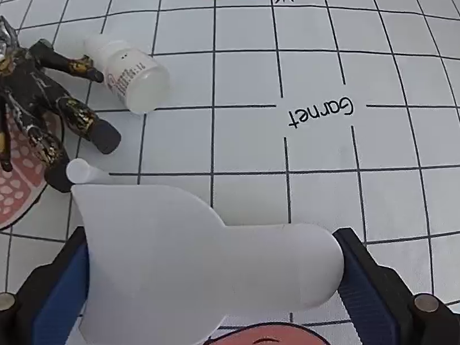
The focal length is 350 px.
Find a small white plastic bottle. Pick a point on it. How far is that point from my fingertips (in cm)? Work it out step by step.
Where the fingertips would meet: at (213, 233), depth ~ 12.9 cm
Small white plastic bottle: at (139, 81), depth ~ 13.1 cm
Forward = object depth - fingertip depth = 13.1 - 12.9 = 0.2 cm
Right of the fingertips ~ -2.8 cm
Down from the fingertips ~ -5.8 cm
Straight-line distance = sqrt(forward**2 + right**2 + down**2) = sqrt(0.2**2 + (-2.8)**2 + (-5.8)**2) = 6.4 cm
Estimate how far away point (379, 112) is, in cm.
14.0
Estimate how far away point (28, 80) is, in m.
0.130
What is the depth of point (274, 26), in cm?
16.3
